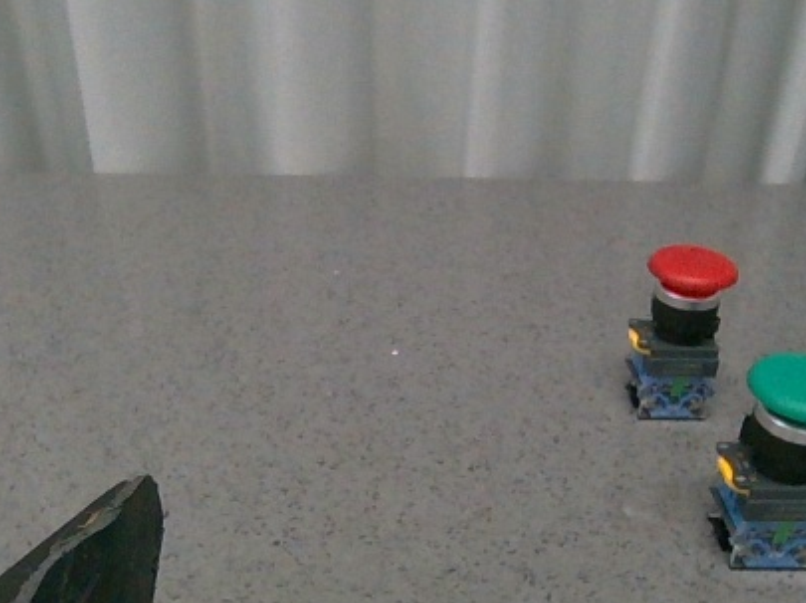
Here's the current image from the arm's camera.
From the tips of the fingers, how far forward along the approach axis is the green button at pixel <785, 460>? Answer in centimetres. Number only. 14
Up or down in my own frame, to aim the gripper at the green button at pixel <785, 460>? down
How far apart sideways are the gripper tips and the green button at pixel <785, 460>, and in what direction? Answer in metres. 0.12 right
